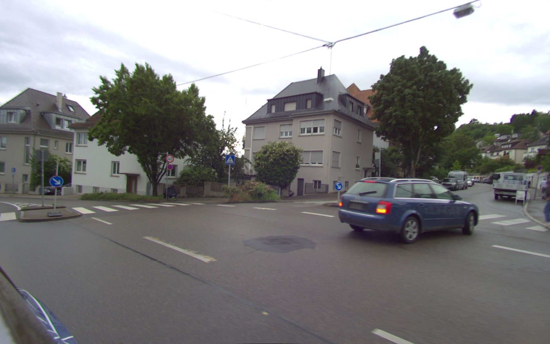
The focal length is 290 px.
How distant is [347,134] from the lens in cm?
2986

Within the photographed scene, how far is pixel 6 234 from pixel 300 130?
2475 cm

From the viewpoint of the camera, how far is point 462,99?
94.2 feet

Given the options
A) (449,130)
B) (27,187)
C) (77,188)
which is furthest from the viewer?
(27,187)

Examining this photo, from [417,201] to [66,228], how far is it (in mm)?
9684

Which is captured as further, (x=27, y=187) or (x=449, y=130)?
(x=27, y=187)

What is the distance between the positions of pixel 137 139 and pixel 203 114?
5231 mm

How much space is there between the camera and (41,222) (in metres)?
10.1

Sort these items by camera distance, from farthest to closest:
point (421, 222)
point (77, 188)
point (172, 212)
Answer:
point (77, 188) > point (172, 212) > point (421, 222)

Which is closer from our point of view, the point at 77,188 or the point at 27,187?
the point at 77,188

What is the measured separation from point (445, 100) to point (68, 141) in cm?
4547

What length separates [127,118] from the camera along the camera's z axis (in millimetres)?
21019

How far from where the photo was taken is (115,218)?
10.7 meters

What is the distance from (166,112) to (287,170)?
10741mm

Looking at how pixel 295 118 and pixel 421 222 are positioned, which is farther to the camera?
pixel 295 118

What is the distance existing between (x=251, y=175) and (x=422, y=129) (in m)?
20.3

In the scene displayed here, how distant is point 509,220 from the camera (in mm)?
11479

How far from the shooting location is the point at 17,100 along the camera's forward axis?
124 ft

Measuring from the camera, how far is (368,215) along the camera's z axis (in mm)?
6324

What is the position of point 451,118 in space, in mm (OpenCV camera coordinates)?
(17295, -4857, 27299)

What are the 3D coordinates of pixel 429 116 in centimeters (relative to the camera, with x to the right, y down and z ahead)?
(1500, -501, 2700)

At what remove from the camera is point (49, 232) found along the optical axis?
806 centimetres

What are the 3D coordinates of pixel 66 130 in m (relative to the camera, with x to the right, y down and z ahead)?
(-28.22, -5.45, 39.42)
